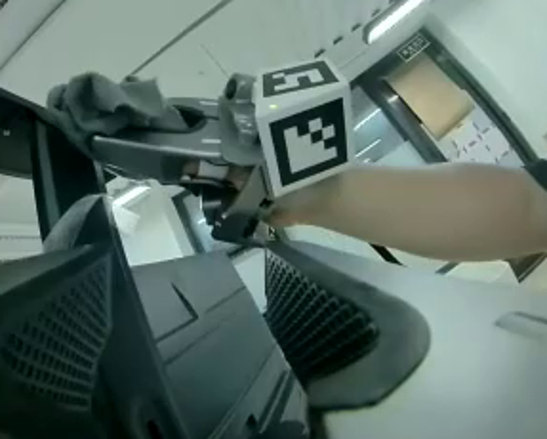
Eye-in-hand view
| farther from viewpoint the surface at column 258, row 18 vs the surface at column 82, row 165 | The surface at column 258, row 18. |
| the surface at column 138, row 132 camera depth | 186 mm. |
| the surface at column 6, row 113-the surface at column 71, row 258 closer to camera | The surface at column 71, row 258. |
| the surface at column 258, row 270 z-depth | 3468 mm. |
